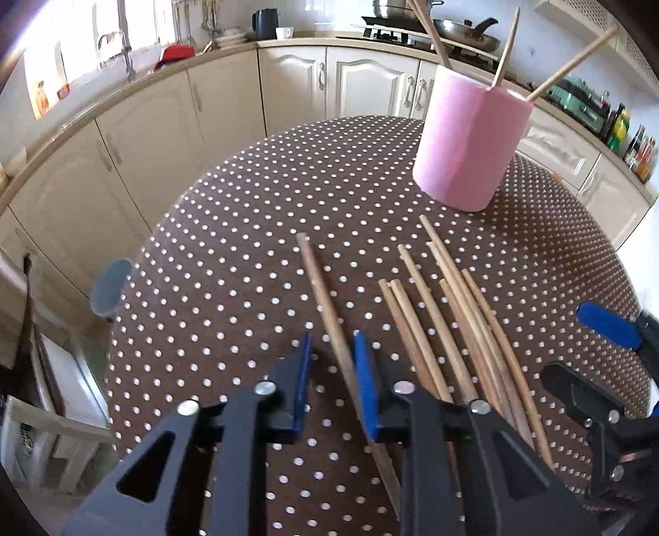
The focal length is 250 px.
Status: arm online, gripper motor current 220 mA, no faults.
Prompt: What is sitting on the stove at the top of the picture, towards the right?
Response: Metal pans

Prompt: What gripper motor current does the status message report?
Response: 220 mA

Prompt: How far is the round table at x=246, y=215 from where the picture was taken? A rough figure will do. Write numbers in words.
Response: twenty centimetres

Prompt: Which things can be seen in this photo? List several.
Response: Wooden sticks, a pink cup, a table, cabinets, pans, bottles, gripper jaws

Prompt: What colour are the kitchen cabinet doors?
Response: The kitchen cabinet doors are white.

